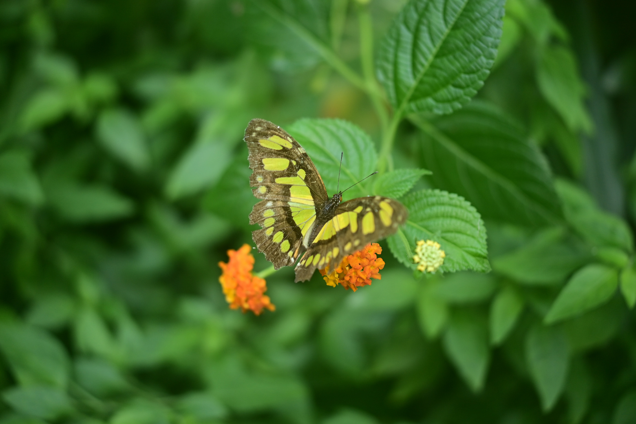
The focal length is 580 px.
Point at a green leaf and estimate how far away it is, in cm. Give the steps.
Position in the image: (490, 165)
Opposite edges: (413, 117), (560, 218)
Apparent size = √((560 − 413)² + (218 − 117)²) = 178 px
Actual size ≈ 7.8 cm
Depth = focal length × actual size ÷ apparent size = 580 × 7.8 ÷ 178 = 25.4 cm
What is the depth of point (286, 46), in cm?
28.9
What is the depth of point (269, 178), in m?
0.189
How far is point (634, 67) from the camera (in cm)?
33.2
